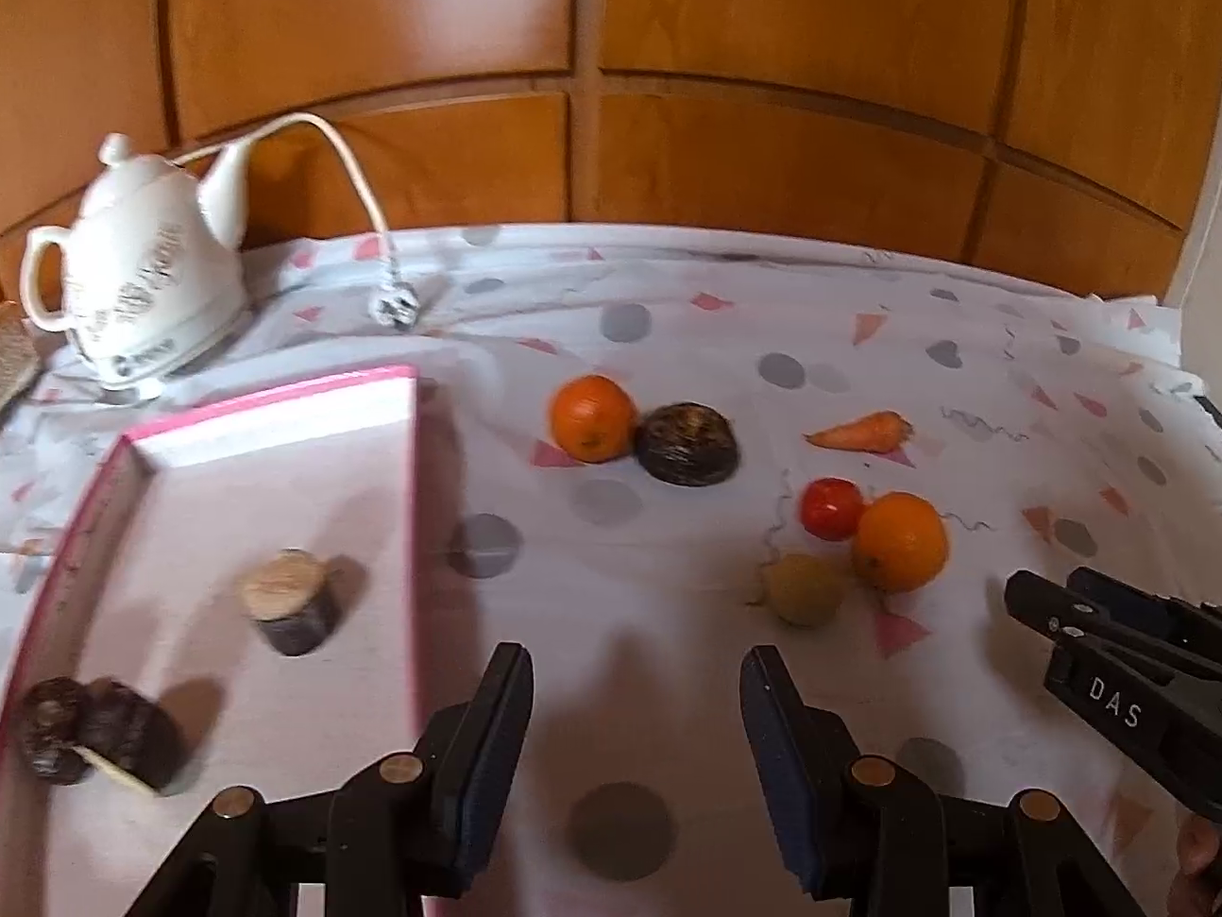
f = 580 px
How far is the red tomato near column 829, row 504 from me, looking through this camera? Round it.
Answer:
9 inches.
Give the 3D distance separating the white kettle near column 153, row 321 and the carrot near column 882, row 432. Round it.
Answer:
18 inches.
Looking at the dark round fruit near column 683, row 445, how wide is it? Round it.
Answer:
2 inches.
